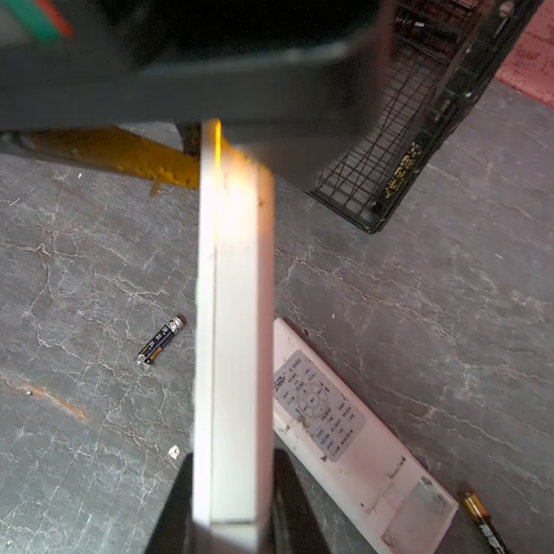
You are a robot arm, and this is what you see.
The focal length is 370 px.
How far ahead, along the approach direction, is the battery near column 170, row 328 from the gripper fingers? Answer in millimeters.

~160 millimetres.

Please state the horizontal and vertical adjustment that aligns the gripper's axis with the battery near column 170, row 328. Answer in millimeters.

Left 39 millimetres; down 73 millimetres.

